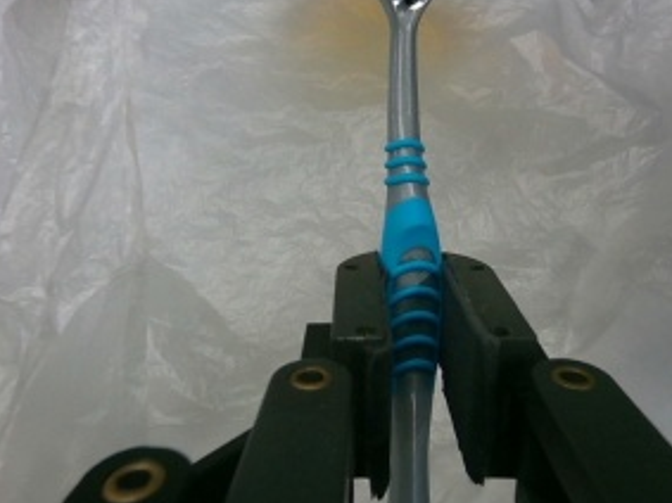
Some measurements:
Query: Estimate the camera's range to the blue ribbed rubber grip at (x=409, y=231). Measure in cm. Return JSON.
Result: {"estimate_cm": 10.4}
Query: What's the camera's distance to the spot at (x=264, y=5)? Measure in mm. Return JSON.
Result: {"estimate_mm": 284}
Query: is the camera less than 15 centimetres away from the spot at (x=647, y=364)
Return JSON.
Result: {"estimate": false}
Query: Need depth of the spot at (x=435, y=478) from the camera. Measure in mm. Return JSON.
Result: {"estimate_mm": 178}
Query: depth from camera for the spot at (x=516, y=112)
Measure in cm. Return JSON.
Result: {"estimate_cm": 25.8}
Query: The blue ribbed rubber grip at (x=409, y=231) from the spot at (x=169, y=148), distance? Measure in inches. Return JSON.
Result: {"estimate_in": 6.8}
